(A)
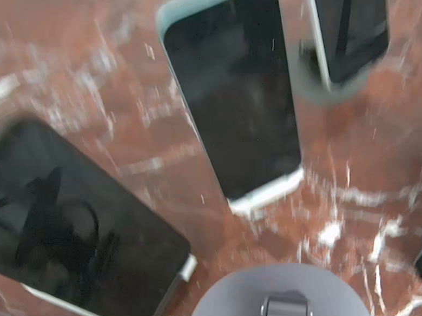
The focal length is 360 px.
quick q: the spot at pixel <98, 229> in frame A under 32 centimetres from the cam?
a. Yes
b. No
a. Yes
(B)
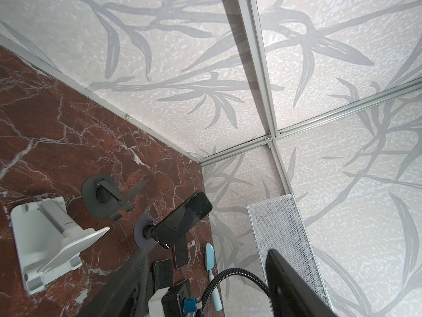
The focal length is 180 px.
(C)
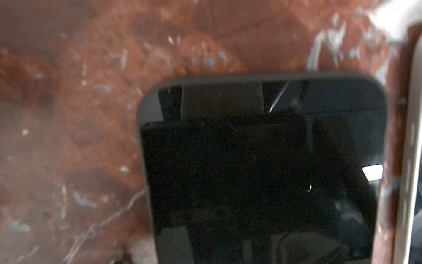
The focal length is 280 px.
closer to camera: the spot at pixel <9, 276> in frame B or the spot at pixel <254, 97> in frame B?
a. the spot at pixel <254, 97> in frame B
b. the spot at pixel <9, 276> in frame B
b. the spot at pixel <9, 276> in frame B
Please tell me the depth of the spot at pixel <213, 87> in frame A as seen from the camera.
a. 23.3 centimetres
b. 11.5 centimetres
a. 23.3 centimetres
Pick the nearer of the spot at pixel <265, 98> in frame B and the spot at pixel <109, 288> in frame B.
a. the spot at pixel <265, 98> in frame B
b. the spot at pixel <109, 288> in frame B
b. the spot at pixel <109, 288> in frame B
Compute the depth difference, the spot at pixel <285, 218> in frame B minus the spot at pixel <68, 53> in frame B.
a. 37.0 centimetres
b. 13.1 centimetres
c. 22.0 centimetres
a. 37.0 centimetres
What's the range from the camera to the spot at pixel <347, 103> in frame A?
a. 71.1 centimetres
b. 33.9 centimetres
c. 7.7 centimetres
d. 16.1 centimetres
b. 33.9 centimetres
